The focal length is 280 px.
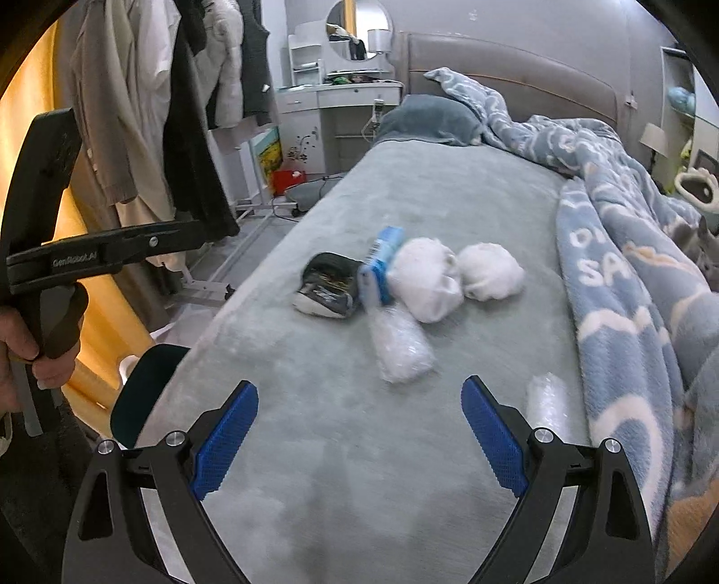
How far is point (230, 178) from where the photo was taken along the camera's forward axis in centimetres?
130.5

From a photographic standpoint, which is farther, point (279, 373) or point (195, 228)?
point (279, 373)

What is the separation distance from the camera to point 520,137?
2.372ft

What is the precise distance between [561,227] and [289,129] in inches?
66.20

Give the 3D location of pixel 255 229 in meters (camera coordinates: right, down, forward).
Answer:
(-0.497, -0.351, 1.232)

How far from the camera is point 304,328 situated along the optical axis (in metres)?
0.236

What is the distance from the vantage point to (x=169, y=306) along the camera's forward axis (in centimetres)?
93.2

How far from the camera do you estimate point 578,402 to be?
158 millimetres

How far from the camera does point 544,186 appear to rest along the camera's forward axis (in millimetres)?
523

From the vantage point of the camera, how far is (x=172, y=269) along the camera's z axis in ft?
2.089

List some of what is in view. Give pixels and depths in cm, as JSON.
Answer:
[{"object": "blue wrapper", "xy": [382, 265], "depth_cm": 21.5}, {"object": "dark bin", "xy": [144, 391], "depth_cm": 40.5}, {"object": "bed", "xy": [450, 189], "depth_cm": 46.3}]

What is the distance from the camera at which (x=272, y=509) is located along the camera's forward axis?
0.126 m

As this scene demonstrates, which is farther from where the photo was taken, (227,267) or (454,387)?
(227,267)

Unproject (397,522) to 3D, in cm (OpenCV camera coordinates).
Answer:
(2.2, 12.6, 12.0)

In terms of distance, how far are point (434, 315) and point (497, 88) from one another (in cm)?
170.0

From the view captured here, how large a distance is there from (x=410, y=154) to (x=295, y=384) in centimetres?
68.7

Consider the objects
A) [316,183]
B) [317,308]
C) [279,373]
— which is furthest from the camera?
[316,183]

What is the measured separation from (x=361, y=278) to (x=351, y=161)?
1.860 m
